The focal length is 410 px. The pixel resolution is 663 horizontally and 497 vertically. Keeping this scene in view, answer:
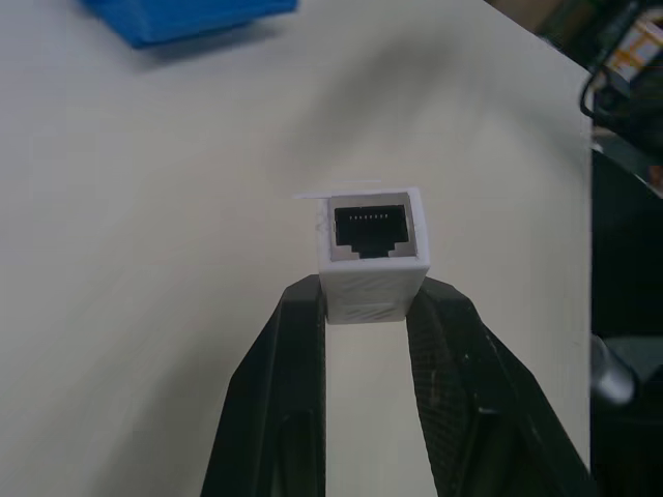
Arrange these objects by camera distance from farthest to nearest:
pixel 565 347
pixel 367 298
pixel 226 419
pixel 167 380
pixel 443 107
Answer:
pixel 443 107, pixel 565 347, pixel 167 380, pixel 367 298, pixel 226 419

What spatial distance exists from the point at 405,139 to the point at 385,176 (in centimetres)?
4.6

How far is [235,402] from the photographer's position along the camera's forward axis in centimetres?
6.2

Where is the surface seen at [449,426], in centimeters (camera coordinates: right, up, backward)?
(1.9, -2.9, -6.6)

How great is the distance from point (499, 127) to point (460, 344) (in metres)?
0.31

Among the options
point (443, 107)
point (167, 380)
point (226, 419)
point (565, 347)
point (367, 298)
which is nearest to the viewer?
point (226, 419)

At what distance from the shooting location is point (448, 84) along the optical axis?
34.5 cm

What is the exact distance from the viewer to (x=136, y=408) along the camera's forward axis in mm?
135

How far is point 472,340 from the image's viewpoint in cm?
6.9

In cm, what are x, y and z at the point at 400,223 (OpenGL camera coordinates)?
(1.4, 0.5, -8.0)

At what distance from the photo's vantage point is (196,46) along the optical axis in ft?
0.84

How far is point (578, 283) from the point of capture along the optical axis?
25.8 centimetres

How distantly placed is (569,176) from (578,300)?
0.420ft

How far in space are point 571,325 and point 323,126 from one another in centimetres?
18.7

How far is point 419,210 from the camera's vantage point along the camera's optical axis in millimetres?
81

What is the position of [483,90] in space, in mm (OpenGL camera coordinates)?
(136, 142, -361)

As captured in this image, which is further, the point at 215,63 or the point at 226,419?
the point at 215,63

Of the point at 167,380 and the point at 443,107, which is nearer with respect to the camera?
the point at 167,380

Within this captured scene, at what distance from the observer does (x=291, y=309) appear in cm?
8.0

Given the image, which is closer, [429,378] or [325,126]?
[429,378]

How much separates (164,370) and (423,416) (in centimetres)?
9.9

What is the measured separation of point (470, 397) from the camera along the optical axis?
0.197 ft

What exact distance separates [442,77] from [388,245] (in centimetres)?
31.8
